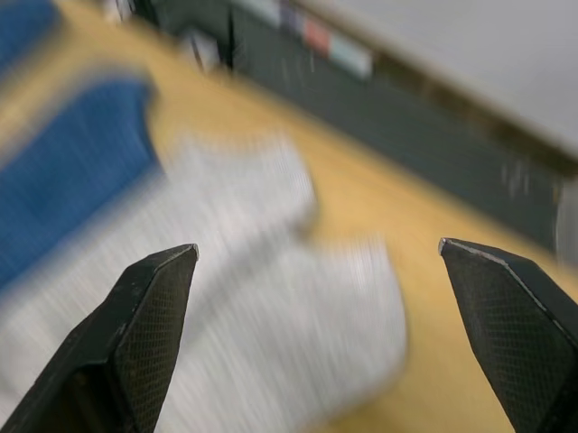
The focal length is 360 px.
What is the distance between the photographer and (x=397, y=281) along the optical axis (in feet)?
0.651

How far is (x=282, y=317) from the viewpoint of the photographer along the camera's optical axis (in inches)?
7.40

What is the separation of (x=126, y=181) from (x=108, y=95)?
0.068 meters

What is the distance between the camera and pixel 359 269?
0.201 m

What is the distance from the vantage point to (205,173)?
0.220 metres

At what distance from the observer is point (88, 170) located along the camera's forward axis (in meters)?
0.215

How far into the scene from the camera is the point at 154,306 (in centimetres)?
7.3

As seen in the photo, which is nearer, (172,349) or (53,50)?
(172,349)

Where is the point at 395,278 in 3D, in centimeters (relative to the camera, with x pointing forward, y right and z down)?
(19.9, 5.9, 3.6)

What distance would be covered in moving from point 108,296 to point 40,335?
0.505ft

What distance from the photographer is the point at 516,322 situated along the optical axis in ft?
0.229

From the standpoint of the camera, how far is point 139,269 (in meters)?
0.078

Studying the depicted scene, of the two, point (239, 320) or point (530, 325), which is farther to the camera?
point (239, 320)

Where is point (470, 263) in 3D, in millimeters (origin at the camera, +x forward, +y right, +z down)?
(88, 45, 13)

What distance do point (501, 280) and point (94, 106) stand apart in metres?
0.251

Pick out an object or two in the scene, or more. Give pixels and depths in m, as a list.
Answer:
- grey socks (272,299): 0.191 m

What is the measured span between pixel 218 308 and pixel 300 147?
0.113 meters

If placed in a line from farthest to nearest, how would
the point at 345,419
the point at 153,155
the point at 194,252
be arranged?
the point at 153,155, the point at 345,419, the point at 194,252
